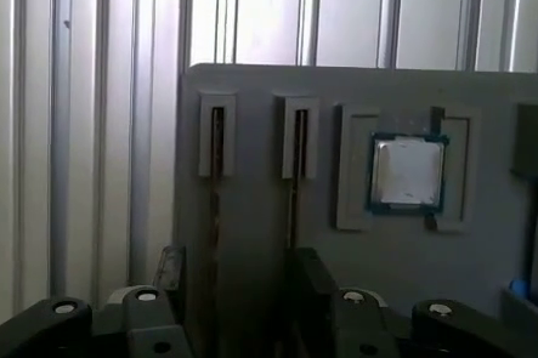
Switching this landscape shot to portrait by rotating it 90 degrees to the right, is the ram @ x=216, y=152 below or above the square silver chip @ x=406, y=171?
Above.
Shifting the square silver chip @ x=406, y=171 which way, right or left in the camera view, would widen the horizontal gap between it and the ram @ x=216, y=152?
Right.
